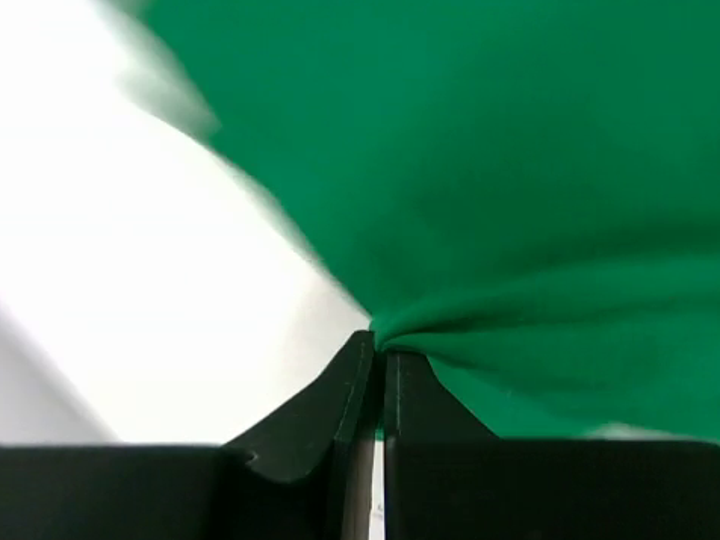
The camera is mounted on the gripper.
| distance from the point at 646,486 to the cloth at 599,138 | 7.1 inches. |
| less depth (the cloth at 599,138 vs the point at 86,384) | The cloth at 599,138. |
| 3D dist the point at 220,76 to the point at 86,384 | 8.7 inches. |
| farther from lens, the point at 161,59 or the point at 507,68 | The point at 161,59. |
| Distance (the point at 99,395, the point at 580,58) | 12.9 inches. |
| the point at 99,395 camera range | 14.6 inches. |
